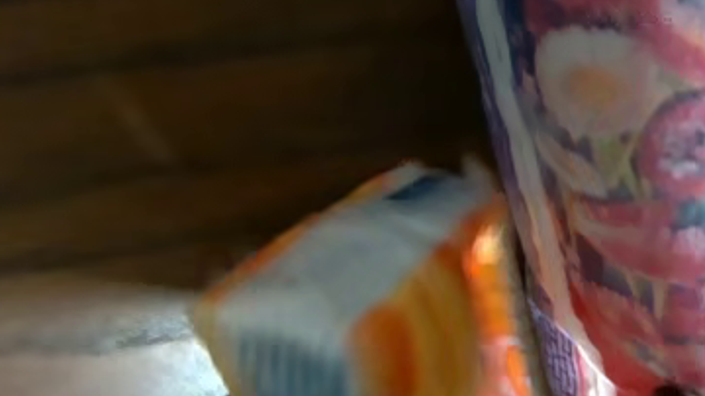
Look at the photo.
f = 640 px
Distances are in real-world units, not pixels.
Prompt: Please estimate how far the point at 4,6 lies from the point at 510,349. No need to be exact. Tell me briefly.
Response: 0.09 m

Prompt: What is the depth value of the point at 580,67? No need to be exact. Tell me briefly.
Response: Its depth is about 0.07 m.

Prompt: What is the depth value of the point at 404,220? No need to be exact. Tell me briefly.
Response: It's 0.10 m away.

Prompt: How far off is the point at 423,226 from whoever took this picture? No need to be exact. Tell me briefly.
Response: About 0.10 m.

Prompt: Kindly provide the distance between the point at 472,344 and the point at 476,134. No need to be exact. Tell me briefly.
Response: Roughly 0.04 m in a straight line.

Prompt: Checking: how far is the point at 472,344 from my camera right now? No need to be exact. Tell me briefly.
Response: The point at 472,344 sits about 0.10 m away.

